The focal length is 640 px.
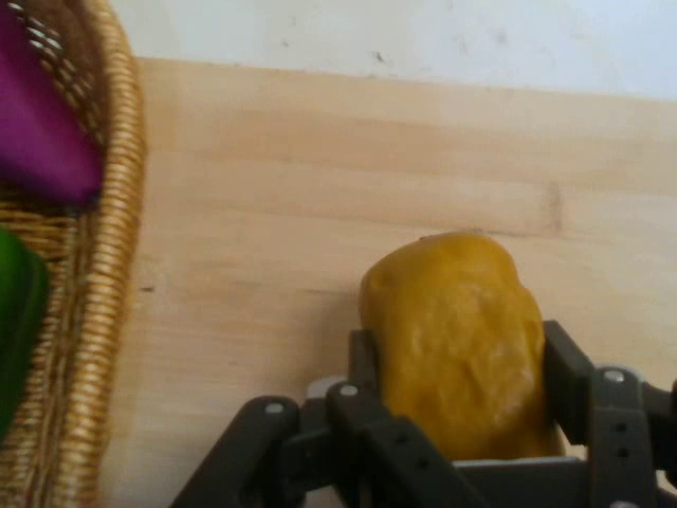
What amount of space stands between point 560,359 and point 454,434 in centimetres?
3.1

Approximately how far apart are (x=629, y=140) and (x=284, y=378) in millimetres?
176

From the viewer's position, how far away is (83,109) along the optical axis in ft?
0.848

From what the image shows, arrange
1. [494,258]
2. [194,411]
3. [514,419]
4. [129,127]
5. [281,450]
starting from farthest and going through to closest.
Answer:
[194,411]
[129,127]
[494,258]
[514,419]
[281,450]

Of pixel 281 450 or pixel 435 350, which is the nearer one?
pixel 281 450

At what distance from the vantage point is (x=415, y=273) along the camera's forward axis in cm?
17.2

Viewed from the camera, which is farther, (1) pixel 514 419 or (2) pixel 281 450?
(1) pixel 514 419

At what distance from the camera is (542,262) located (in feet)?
0.845

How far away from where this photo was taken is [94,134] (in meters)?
0.254

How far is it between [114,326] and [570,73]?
0.219 meters

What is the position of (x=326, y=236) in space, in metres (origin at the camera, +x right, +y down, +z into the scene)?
(-0.005, -0.007, 0.261)

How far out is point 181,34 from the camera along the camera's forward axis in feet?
0.965

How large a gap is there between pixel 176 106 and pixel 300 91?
5.5cm

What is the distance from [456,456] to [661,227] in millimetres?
167

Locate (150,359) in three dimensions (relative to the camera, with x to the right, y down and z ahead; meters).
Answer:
(-0.072, 0.040, 0.245)

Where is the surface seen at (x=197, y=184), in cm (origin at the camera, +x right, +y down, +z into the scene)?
(-5.9, -2.9, 26.8)

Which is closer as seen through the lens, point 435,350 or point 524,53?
point 435,350

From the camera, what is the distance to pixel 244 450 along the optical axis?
0.388 ft

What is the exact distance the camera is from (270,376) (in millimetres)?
247

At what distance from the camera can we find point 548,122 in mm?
277

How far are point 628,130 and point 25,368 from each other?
0.844 feet

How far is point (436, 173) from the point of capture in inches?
10.62

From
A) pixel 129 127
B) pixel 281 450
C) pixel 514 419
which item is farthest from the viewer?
pixel 129 127
